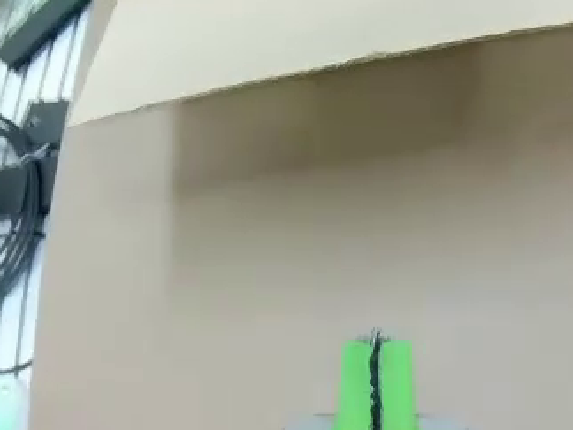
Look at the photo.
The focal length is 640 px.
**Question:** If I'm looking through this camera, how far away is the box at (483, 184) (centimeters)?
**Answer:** 36.6cm.

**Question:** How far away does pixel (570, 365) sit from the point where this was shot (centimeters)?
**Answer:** 30.9cm.

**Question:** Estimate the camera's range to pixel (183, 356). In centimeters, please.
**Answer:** 36.7cm.

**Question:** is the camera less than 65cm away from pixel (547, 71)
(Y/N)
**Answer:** Y.

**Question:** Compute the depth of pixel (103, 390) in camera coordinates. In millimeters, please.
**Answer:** 370mm.

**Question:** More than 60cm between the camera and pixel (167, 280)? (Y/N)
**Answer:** N.

